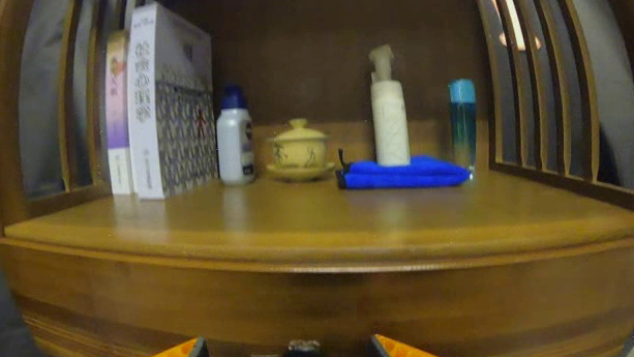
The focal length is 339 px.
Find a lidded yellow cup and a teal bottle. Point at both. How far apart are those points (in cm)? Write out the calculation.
Lidded yellow cup: at (298, 149), depth ≈ 38.3 cm
Teal bottle: at (462, 119), depth ≈ 37.5 cm
Gap in the image plane ≈ 21.6 cm
Depth gap = 38.3 - 37.5 = 0.8 cm
Straight-line distance = √(gap in the image plane² + depth gap²) = √(21.6² + 0.8²) = 21.6 cm
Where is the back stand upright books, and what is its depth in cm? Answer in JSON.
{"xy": [160, 109], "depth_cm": 32.5}
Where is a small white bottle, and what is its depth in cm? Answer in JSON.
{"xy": [235, 136], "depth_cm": 38.5}
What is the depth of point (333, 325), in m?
0.175
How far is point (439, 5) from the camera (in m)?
0.418
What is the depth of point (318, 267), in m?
0.172
